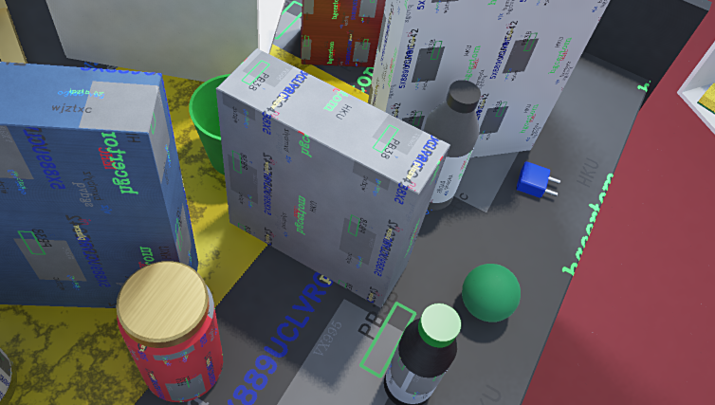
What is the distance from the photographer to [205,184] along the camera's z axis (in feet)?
2.30

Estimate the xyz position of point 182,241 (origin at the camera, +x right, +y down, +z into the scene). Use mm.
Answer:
(-147, 33, 548)

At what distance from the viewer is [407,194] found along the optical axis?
0.48 m

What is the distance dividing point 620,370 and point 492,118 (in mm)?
846

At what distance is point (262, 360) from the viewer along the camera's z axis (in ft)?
1.98

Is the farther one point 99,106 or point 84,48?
point 84,48

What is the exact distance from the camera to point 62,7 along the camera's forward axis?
0.71 metres

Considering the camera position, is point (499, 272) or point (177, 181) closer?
point (177, 181)

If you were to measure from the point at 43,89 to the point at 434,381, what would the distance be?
0.36 metres

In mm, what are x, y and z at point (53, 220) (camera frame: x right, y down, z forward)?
(-225, 13, 484)

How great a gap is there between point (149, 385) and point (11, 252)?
155 millimetres

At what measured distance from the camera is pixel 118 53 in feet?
2.50

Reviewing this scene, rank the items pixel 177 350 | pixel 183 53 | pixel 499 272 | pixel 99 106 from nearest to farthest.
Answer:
1. pixel 99 106
2. pixel 177 350
3. pixel 499 272
4. pixel 183 53

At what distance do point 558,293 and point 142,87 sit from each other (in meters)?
0.46

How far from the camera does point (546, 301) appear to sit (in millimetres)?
669

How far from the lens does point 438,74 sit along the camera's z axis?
2.052ft

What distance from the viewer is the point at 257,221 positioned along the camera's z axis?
64.3 centimetres
